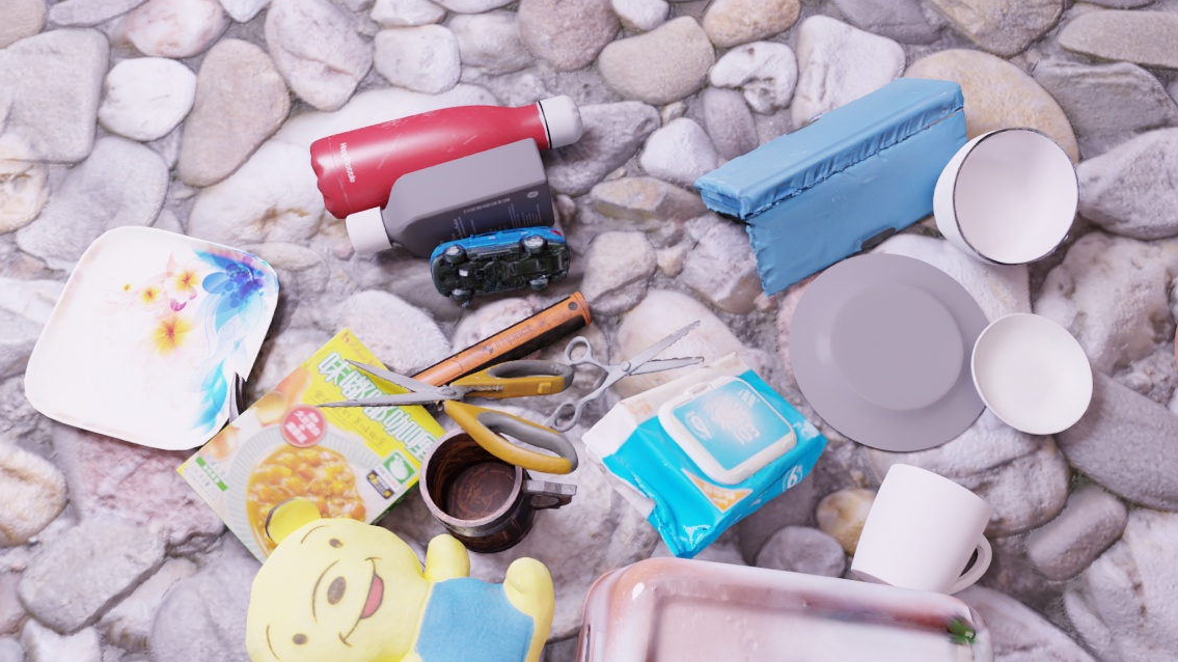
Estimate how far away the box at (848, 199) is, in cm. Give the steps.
Opposite edges: (715, 211), (961, 87)
Physical size ≈ 24.8 cm
Size in the image = √((961 - 715)² + (211 - 87)²) = 275 px
Focal length ≈ 950 px
Depth = focal length × physical size / size in the image = 950 × 24.8 / 275 = 85.7 cm
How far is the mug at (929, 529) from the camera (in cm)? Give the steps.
Opposite edges: (867, 516), (991, 557)
Physical size ≈ 10.1 cm
Size in the image = √((991 - 867)² + (557 - 516)²) = 131 px
Depth = focal length × physical size / size in the image = 950 × 10.1 / 131 = 73.2 cm
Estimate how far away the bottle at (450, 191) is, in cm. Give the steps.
Opposite edges: (348, 232), (547, 179)
Physical size ≈ 17.9 cm
Size in the image = √((547 - 348)² + (232 - 179)²) = 206 px
Depth = focal length × physical size / size in the image = 950 × 17.9 / 206 = 82.5 cm
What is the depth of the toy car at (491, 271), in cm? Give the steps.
Opposite edges: (432, 279), (568, 249)
Physical size ≈ 12.1 cm
Size in the image = √((568 - 432)² + (279 - 249)²) = 139 px
Depth = focal length × physical size / size in the image = 950 × 12.1 / 139 = 82.7 cm
